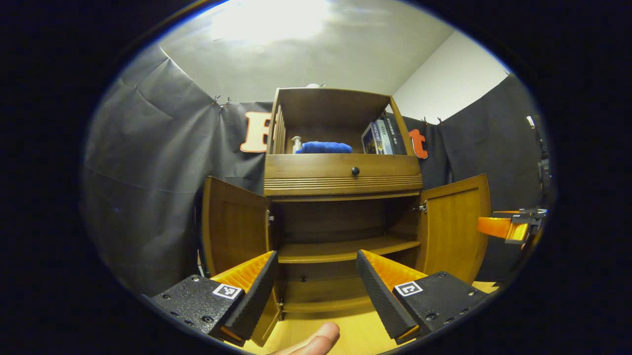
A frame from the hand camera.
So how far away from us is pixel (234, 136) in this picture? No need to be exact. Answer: 80 centimetres
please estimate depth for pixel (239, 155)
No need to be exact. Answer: 79 centimetres
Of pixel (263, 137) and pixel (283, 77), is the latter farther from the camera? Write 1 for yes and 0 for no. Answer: 1
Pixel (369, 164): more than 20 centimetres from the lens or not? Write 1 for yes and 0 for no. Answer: 1
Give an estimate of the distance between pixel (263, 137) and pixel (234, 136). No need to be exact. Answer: 18 centimetres
